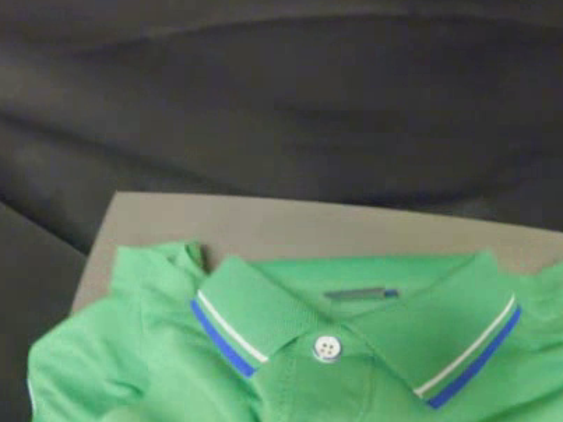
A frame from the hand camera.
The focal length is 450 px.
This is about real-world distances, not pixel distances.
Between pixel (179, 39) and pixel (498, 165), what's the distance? Approx. 54 centimetres.
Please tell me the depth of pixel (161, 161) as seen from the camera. Approx. 77 centimetres.
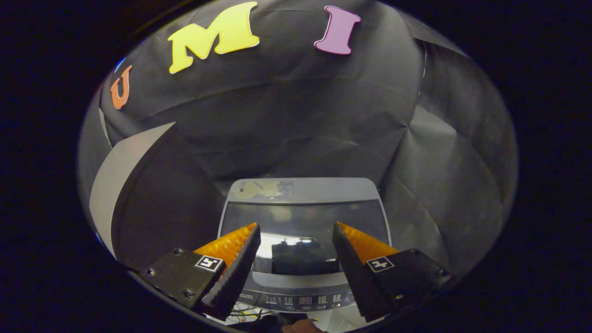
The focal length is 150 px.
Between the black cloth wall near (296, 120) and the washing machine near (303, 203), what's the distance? Approx. 44 centimetres.
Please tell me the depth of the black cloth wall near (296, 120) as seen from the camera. Approx. 60 centimetres.
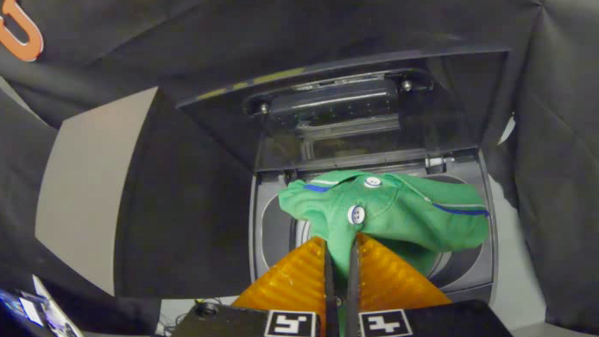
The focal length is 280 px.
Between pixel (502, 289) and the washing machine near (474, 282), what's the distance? Approx. 64 centimetres.
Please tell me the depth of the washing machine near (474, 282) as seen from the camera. Approx. 31 centimetres.
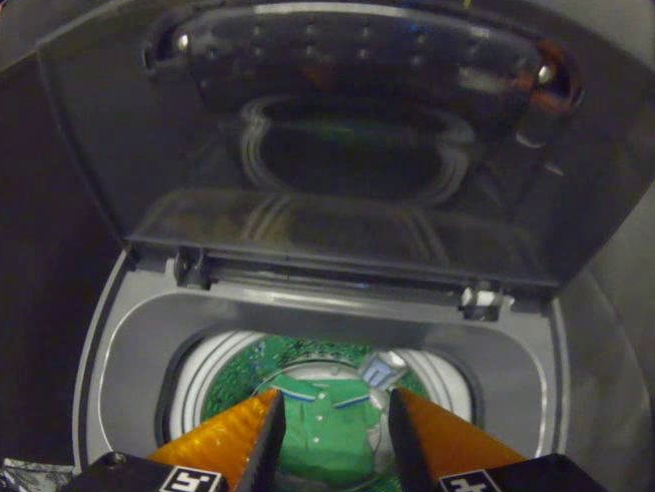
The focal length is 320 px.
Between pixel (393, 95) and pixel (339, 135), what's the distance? Approx. 4 centimetres.
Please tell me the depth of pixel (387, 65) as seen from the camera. Approx. 12 centimetres.
